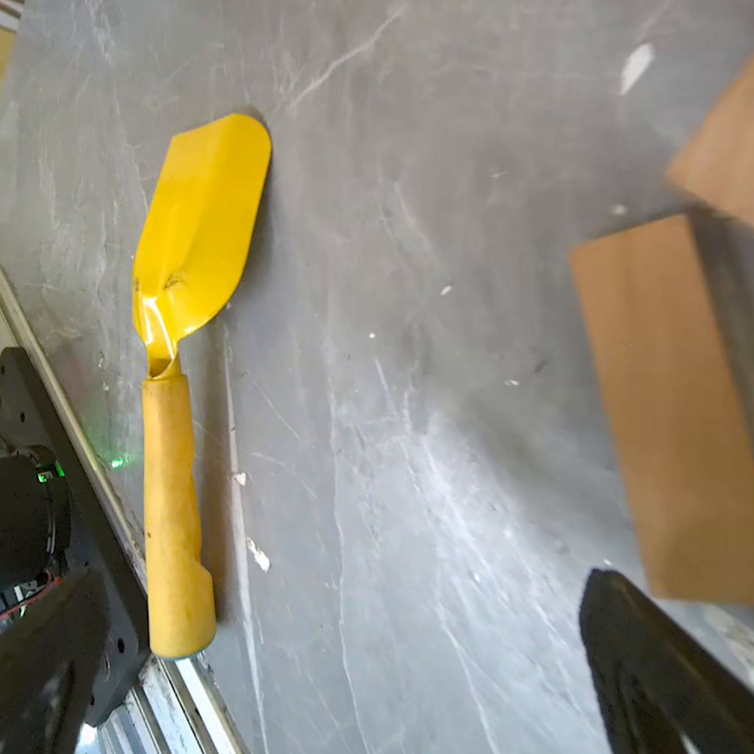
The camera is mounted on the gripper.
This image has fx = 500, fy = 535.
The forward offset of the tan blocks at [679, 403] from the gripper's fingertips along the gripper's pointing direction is 2.5 cm.
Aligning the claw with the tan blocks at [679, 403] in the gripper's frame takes 7.2 cm right and 2.4 cm up.
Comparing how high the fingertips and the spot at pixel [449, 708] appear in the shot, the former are higher.
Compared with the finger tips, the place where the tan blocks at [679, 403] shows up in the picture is higher.
